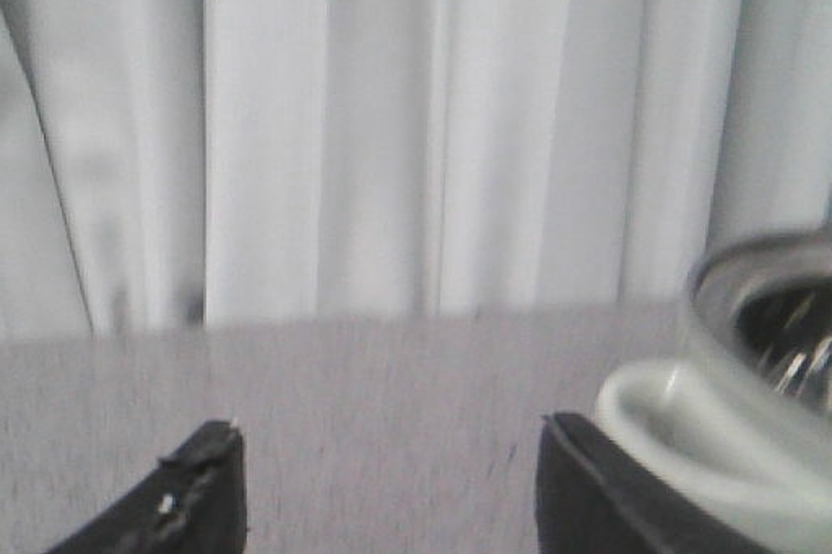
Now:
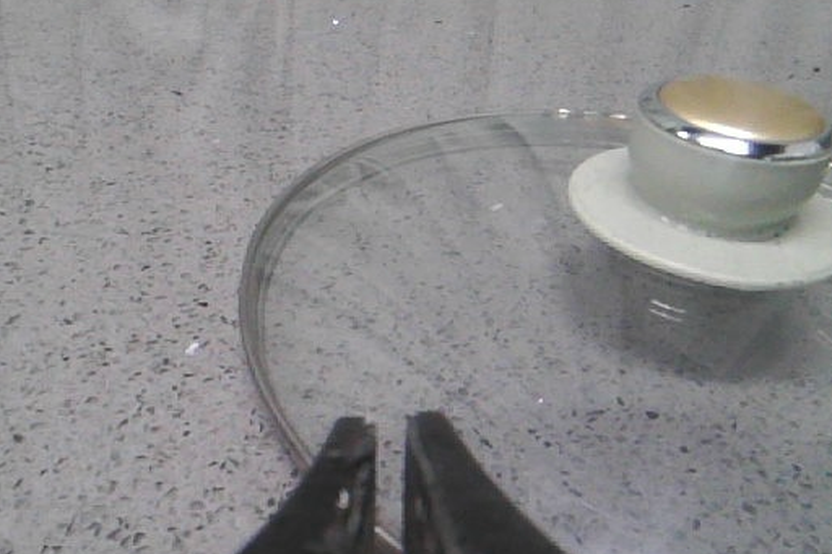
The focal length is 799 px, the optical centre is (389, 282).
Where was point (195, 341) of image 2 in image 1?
out of view
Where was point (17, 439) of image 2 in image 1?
out of view
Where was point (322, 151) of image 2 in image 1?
out of view
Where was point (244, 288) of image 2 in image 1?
out of view
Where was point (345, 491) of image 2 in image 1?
on the gripper
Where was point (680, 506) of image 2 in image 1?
out of view
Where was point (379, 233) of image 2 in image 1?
out of view
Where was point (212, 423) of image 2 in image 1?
out of view
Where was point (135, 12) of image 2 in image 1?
out of view
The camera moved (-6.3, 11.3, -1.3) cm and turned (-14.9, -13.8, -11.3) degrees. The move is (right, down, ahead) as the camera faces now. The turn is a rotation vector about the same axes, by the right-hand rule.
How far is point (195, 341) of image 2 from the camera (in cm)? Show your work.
In image 1: out of view, so can't triangulate
Depth by eye ≈ 20.5 cm
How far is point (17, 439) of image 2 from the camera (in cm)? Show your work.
In image 1: out of view, so can't triangulate
Depth by eye ≈ 17.4 cm
